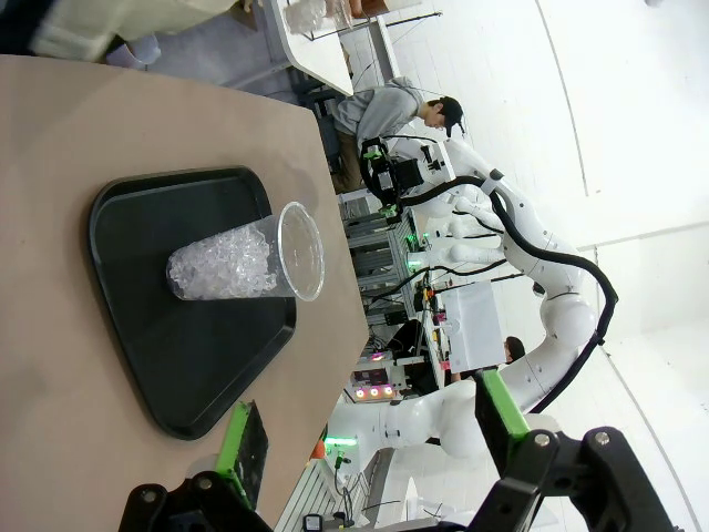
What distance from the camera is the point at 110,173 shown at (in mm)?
319

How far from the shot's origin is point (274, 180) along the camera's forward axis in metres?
0.661

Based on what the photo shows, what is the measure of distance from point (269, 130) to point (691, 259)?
474.0cm

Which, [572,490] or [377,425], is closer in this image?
[572,490]

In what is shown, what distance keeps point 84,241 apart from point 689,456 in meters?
3.505

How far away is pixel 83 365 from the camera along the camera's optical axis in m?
0.270

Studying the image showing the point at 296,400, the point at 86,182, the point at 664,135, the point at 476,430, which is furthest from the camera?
the point at 664,135

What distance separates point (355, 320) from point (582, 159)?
11.933 ft

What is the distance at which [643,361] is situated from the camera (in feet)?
11.368

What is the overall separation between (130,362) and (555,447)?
33.7 cm

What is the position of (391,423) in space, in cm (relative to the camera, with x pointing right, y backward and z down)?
(6.7, -89.8, 32.0)

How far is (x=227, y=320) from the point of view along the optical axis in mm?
483

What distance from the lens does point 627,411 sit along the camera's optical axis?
2.908 m

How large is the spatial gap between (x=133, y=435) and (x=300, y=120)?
712 millimetres

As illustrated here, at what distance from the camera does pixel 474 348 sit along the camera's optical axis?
2581 mm

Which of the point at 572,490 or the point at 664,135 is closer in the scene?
the point at 572,490

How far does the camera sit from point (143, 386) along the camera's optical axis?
0.319 m

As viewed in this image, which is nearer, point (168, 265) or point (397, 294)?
point (168, 265)

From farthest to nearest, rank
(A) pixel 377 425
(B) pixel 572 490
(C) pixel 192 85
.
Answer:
(A) pixel 377 425 > (C) pixel 192 85 > (B) pixel 572 490

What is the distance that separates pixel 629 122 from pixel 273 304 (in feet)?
13.786

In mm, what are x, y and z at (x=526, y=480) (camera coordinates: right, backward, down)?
(41, -86, 48)

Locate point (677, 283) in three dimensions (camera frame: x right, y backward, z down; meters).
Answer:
(3.555, -3.545, -0.043)

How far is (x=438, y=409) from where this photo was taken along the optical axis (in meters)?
0.902
